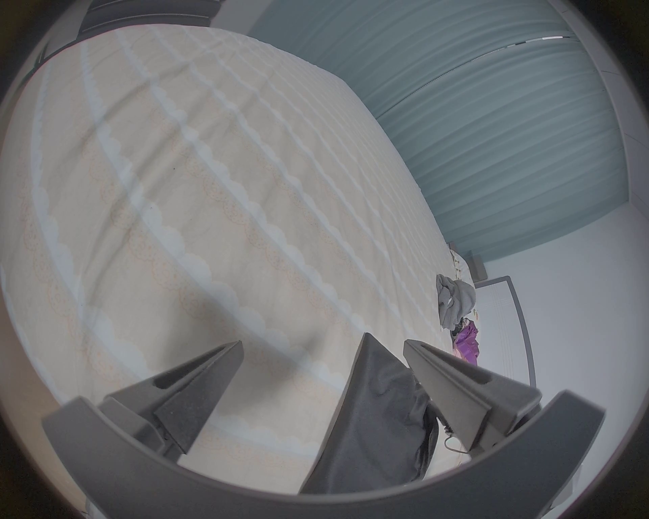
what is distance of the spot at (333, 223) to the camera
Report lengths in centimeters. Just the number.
23.8
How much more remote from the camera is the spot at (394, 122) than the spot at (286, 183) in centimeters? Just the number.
88.2
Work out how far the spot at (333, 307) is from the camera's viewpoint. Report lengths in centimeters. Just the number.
19.4
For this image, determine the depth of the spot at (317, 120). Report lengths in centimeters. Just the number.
31.2
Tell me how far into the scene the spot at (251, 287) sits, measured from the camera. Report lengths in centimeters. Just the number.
13.8
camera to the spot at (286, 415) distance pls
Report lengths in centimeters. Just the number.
11.7
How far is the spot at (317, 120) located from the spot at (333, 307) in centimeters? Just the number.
37.0
